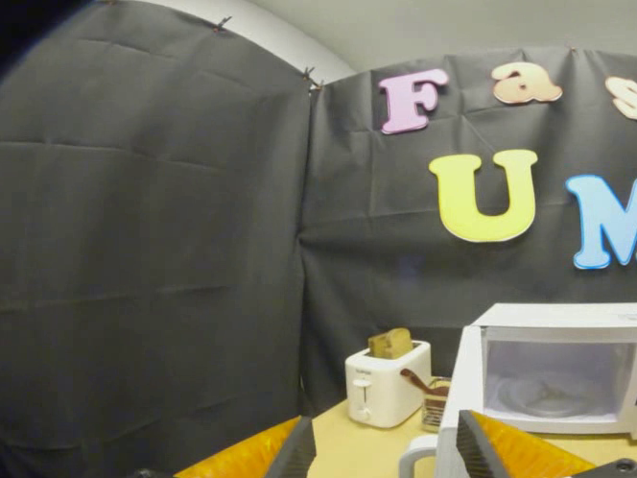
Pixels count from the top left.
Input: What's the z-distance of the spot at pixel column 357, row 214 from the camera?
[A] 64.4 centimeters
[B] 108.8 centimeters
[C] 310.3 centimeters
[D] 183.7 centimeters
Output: [B]
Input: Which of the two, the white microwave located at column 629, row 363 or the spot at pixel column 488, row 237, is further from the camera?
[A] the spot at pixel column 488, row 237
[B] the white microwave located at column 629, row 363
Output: [A]
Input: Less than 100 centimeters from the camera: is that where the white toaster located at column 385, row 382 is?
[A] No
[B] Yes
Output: [B]
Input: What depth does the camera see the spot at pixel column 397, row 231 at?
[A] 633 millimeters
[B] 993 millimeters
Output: [B]
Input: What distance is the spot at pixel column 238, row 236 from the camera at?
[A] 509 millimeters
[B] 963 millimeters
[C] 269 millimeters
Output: [B]
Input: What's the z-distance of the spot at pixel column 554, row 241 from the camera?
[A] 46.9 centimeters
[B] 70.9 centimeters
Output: [B]
